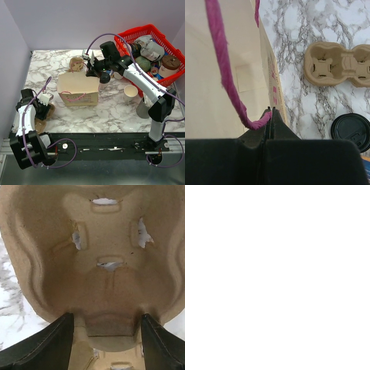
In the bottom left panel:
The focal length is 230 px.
How far ahead of your fingertips is the cup carrier at [104, 236], counting only the way the gripper faces in metres? No need to be exact.
About 0.05 meters
